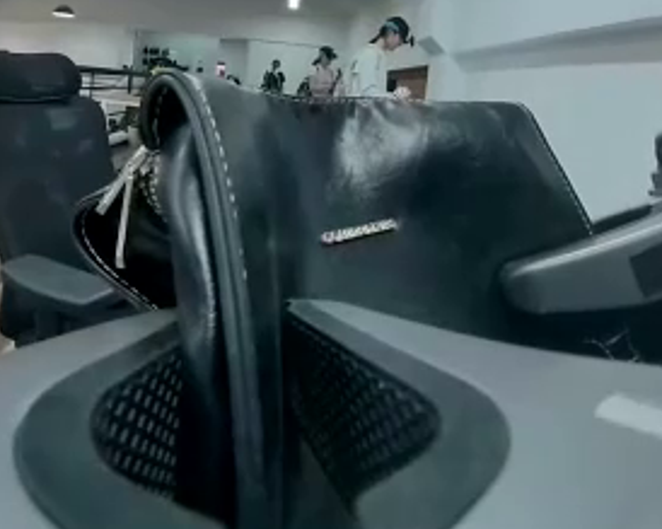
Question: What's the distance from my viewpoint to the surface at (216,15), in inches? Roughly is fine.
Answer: 172 in

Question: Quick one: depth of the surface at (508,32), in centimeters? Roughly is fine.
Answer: 211 cm

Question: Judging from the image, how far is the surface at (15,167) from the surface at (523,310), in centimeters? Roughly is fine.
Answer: 97 cm

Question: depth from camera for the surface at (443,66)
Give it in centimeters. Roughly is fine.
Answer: 297 cm

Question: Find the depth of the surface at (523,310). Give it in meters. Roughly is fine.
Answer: 0.17 m

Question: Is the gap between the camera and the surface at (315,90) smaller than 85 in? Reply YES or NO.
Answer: NO

